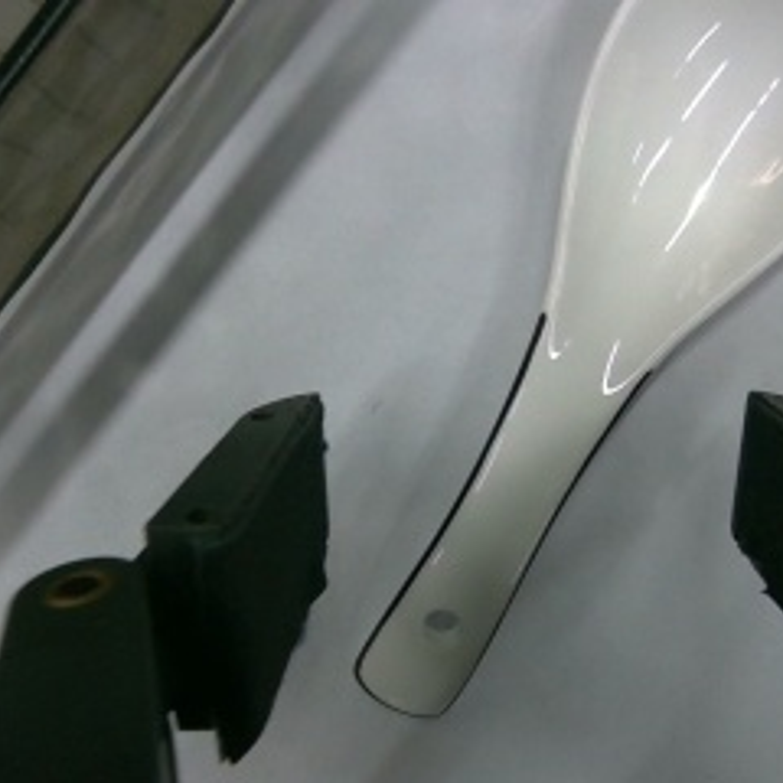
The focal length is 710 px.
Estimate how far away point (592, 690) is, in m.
0.120
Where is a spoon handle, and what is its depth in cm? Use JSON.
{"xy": [422, 657], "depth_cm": 11.9}
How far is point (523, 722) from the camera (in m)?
0.120
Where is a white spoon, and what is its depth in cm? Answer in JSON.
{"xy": [742, 89], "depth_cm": 9.2}
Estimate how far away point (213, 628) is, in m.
0.064
